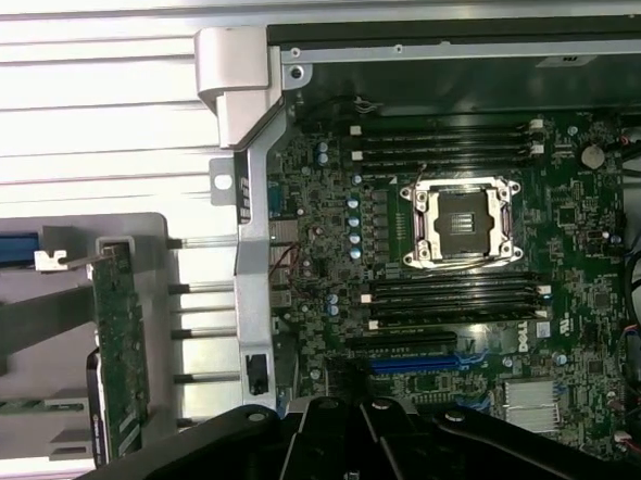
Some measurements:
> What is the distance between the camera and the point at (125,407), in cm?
31.5 cm
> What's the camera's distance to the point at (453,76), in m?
0.243 m
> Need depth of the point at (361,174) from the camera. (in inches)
13.8 in
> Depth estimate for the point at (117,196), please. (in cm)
37.4 cm
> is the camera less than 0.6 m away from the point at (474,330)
yep
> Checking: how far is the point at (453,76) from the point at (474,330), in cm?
21.4 cm
